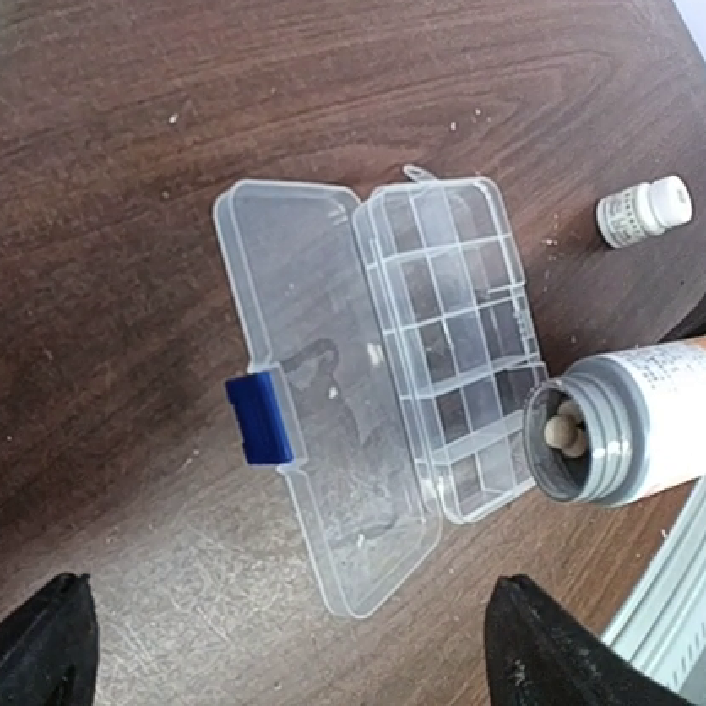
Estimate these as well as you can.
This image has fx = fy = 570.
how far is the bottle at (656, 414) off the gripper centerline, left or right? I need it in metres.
Right by 0.112 metres.
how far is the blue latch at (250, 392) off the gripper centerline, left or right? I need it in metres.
Left by 0.011 metres.
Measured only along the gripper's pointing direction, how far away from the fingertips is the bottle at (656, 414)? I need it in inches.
About 2.4 inches.
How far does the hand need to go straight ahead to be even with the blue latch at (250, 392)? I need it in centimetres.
About 6.4 centimetres.
